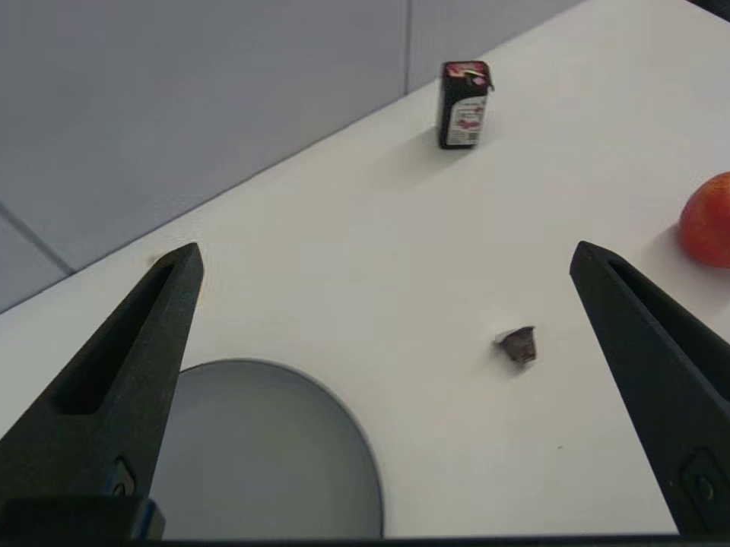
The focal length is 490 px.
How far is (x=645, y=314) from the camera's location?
0.092 meters

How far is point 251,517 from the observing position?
1.125 feet

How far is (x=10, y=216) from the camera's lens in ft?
1.252

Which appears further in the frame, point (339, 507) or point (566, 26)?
point (566, 26)

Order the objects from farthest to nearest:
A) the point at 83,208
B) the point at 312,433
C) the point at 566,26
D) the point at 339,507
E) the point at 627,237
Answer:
the point at 566,26 → the point at 627,237 → the point at 83,208 → the point at 312,433 → the point at 339,507

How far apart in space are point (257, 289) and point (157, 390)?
362 mm

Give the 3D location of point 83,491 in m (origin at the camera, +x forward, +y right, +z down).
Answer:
(0.062, -0.036, 0.028)

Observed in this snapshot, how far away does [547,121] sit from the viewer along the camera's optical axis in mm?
534

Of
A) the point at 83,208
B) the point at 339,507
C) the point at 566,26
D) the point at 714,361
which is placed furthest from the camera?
the point at 566,26

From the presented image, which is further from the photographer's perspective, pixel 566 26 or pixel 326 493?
pixel 566 26

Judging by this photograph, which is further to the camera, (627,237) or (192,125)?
(627,237)

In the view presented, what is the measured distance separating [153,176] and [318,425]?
0.867ft

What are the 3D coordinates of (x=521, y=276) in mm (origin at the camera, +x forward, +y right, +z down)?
(440, 139, 3)

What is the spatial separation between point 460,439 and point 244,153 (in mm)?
329

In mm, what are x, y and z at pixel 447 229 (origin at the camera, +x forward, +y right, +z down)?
(469, 78, -42)

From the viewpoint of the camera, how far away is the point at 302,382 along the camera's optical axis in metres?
0.377

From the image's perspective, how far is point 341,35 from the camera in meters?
0.449

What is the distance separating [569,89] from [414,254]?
285mm

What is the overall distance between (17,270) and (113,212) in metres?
0.095

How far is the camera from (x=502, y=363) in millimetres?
400

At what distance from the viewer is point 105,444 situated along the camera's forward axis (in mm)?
68

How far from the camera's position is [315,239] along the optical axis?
47.0 cm

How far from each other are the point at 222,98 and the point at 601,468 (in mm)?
422
